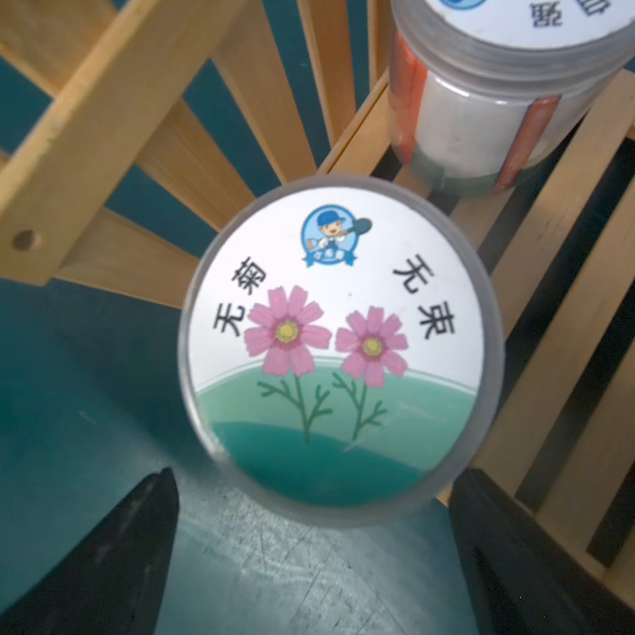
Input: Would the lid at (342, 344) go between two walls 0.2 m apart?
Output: yes
